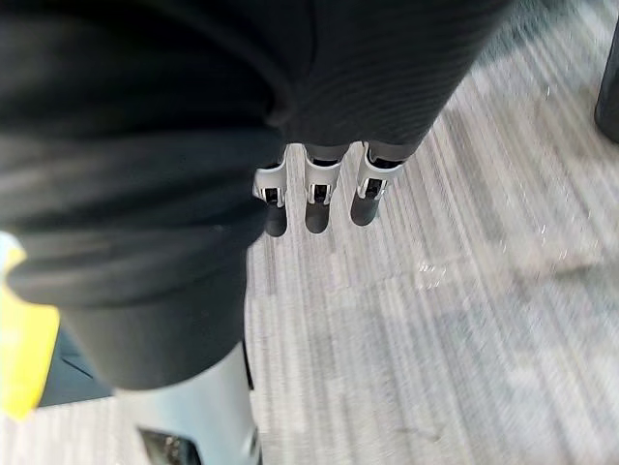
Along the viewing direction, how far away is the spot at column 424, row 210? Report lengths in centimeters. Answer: 61.1 centimeters
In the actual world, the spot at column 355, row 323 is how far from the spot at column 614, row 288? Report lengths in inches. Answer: 16.6 inches
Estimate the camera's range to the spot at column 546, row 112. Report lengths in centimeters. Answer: 52.9 centimeters
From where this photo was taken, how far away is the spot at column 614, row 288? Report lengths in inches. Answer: 16.8 inches
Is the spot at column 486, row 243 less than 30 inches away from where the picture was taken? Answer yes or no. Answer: Yes
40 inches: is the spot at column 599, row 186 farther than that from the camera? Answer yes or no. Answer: No
